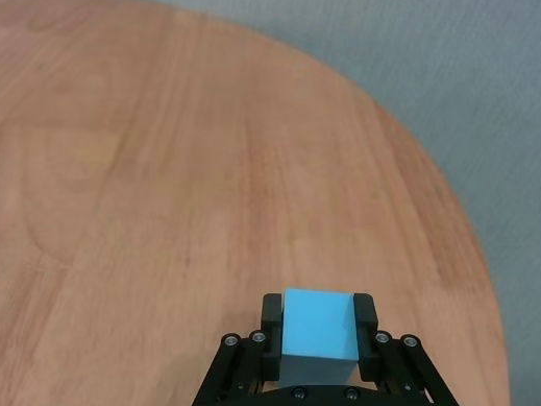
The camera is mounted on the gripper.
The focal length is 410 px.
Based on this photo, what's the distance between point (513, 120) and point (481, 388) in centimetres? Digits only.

35.9

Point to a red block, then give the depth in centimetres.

no red block in this image

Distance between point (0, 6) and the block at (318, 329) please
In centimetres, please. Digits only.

42.5

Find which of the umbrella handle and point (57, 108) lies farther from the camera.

no umbrella handle in view

